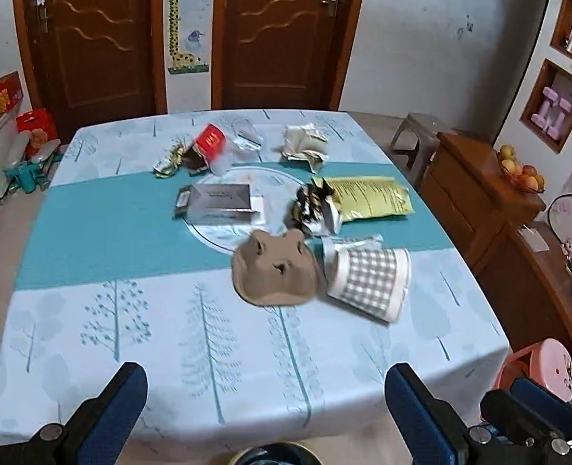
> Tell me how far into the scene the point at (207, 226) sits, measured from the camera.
I'd say 42.9 centimeters.
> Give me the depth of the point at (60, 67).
Depth: 155.6 centimeters.
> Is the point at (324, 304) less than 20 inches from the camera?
yes
